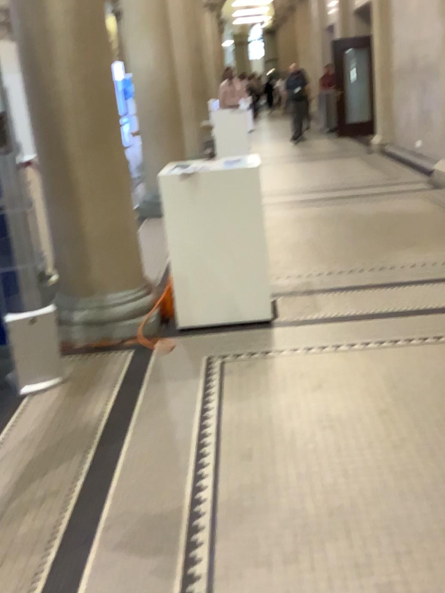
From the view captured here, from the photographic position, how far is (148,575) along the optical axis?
7.28 ft

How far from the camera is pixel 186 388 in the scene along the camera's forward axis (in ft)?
11.5

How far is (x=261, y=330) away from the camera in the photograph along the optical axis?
165 inches

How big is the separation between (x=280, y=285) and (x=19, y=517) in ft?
8.81

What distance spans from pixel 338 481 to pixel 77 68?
269cm

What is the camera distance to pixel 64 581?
2.24m

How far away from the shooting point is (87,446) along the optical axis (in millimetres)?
3047

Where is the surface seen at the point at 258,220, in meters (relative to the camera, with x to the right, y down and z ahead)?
(0.21, -0.46, 4.07)

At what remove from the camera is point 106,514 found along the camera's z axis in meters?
2.55

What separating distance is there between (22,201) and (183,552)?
2147 millimetres

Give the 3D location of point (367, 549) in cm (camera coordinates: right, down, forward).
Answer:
(47, 81, 221)

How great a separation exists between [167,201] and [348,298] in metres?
1.40

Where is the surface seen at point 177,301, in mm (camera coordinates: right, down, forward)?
(-278, 28, 4248)

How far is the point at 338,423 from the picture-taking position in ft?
9.81

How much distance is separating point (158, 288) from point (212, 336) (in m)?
0.61

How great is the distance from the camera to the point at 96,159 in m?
4.04

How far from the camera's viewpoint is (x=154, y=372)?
12.3 ft

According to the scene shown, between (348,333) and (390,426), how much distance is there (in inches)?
45.3
